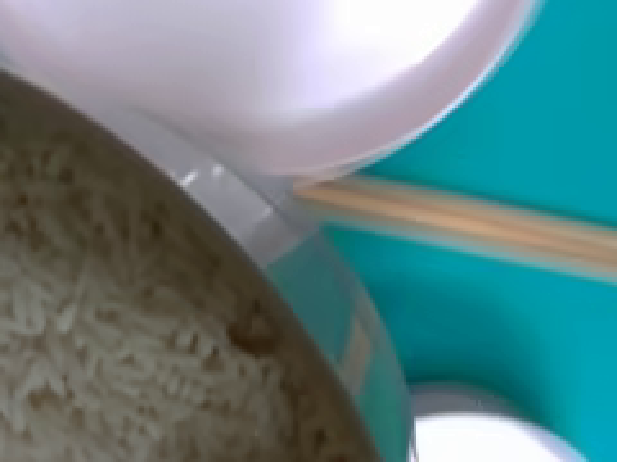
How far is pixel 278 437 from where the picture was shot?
0.113m

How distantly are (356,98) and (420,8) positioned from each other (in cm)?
3.6

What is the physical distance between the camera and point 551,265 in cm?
29.5

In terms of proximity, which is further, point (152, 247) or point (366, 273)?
point (366, 273)

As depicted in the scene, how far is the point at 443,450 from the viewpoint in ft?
0.969

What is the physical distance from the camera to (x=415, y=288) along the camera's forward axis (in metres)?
0.300

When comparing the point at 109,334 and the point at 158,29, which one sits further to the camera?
the point at 158,29

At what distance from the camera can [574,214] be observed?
0.953ft

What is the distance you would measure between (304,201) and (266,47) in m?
0.052

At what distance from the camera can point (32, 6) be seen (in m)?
0.269

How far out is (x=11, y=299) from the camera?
12.0 centimetres

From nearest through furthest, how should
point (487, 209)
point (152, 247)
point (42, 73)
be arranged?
point (152, 247) < point (42, 73) < point (487, 209)

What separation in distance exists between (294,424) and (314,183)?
17.8 cm

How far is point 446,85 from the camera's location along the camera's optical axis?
0.267 metres

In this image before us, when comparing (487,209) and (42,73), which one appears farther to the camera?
(487,209)

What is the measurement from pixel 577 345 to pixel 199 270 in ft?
0.742

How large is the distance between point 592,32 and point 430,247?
92 mm

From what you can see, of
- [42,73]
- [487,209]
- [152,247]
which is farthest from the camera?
[487,209]

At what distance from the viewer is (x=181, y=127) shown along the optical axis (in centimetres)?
28.0

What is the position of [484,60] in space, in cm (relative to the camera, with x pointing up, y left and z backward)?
(5.4, -5.6, -26.2)

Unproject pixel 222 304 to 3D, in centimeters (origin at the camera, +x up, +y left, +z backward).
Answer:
(-1.0, 1.1, -11.4)

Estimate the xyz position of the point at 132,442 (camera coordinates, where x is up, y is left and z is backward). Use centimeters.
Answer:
(-2.9, 2.4, -11.8)
